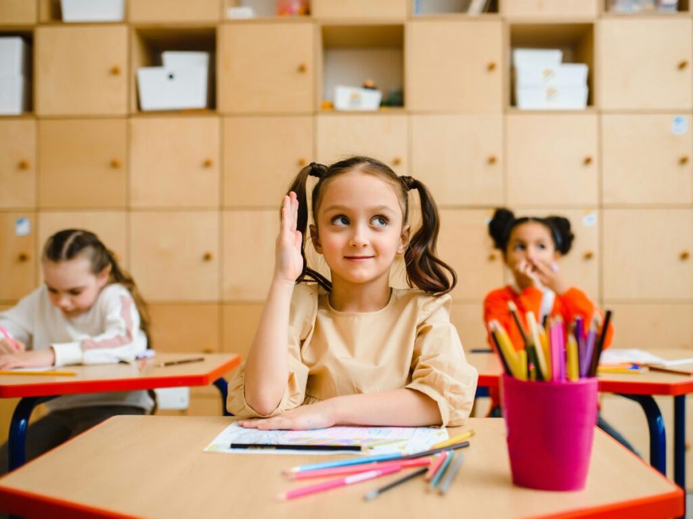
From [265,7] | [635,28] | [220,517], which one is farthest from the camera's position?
[265,7]

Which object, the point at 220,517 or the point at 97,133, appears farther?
the point at 97,133

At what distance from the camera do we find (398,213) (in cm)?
119

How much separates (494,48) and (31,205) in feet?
8.02

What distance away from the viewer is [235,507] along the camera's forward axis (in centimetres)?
60

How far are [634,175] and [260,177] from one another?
1830mm

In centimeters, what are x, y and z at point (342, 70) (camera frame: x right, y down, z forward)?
(-3, -108, 331)

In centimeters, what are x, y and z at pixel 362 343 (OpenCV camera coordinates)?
(3, 17, 115)

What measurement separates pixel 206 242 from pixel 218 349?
21.1 inches

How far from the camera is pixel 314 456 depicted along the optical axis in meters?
0.77

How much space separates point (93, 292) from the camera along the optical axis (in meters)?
2.05

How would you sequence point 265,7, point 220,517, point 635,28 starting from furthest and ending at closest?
point 265,7
point 635,28
point 220,517

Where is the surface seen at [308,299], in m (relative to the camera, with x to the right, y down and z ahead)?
(-0.08, 0.08, 1.21)

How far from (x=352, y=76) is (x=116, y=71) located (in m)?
1.26

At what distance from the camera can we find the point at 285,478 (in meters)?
0.69

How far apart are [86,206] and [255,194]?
34.1 inches

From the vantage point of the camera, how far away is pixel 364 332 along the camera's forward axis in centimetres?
117

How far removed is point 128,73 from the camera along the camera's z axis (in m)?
2.93

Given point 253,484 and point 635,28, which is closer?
point 253,484

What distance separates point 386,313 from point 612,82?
2.25 metres

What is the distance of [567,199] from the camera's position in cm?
282

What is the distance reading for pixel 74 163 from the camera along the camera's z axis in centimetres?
293

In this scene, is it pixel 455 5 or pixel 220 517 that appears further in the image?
pixel 455 5
